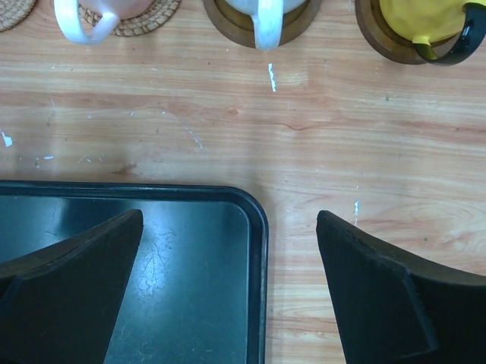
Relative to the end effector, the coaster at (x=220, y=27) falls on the left.
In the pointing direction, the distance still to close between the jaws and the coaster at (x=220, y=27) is 19.0 cm.
